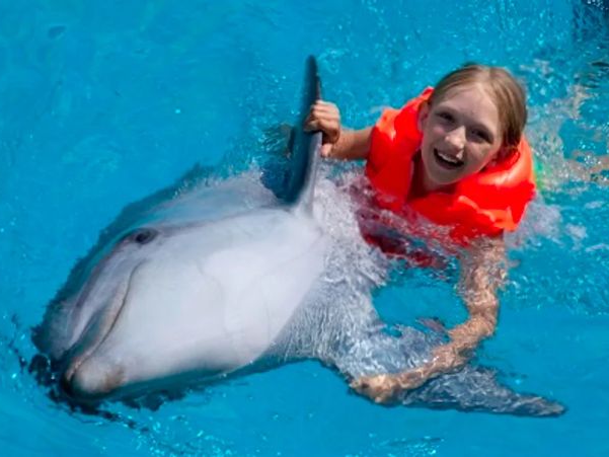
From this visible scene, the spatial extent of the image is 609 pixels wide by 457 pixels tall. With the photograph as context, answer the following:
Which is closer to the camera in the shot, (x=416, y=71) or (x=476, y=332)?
(x=476, y=332)

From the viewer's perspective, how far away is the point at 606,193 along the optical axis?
22.8 ft

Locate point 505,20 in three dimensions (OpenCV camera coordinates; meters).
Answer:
(1.84, -1.90, 8.65)

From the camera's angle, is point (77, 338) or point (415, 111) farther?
point (415, 111)

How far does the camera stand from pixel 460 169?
546 cm

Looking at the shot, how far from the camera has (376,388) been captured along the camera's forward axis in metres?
5.06

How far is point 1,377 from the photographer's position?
5780 mm

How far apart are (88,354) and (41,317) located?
1.45m

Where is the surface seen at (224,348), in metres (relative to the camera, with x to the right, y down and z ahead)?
(-0.38, 0.57, 4.51)

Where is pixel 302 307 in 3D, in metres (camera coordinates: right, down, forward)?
(-0.01, 0.42, 5.05)

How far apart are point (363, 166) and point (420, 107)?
0.87 m

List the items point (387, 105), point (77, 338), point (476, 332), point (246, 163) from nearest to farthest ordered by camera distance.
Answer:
point (77, 338), point (476, 332), point (246, 163), point (387, 105)

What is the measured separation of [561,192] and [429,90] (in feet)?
4.64

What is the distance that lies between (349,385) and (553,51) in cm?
440

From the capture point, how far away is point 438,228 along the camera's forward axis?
605 centimetres

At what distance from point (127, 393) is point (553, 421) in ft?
10.5

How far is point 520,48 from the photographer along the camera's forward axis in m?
8.41

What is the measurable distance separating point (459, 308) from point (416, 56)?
2.93 m

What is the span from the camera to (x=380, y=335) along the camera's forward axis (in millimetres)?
5530

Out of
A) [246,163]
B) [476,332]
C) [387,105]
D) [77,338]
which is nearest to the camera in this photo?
[77,338]

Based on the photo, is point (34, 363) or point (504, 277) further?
point (504, 277)

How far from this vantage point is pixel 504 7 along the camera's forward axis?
344 inches

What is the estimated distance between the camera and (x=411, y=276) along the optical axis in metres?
6.22
